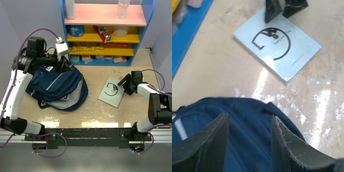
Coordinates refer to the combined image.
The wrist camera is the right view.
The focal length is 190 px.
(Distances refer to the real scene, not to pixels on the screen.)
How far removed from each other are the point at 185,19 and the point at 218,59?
17.0 cm

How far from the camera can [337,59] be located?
1.797 ft

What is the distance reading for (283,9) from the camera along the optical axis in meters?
0.563

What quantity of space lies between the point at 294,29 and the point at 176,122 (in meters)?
0.415

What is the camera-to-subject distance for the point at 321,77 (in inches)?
20.90

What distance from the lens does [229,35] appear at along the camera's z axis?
0.579 metres

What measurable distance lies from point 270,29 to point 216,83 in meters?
0.221

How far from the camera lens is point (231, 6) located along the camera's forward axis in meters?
0.611

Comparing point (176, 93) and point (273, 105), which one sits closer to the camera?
point (273, 105)

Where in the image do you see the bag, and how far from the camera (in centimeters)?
(222, 137), 12.0 centimeters

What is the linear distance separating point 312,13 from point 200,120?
49.1cm

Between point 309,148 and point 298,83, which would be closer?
point 309,148

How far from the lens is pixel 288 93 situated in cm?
51.9

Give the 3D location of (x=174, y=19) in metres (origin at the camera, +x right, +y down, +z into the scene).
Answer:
(-0.233, -0.187, 0.531)

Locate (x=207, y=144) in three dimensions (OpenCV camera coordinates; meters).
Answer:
(-0.023, 0.027, 0.087)

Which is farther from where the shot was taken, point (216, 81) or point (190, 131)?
point (216, 81)

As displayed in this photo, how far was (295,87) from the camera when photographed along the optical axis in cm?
52.4

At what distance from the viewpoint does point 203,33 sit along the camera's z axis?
0.582 meters
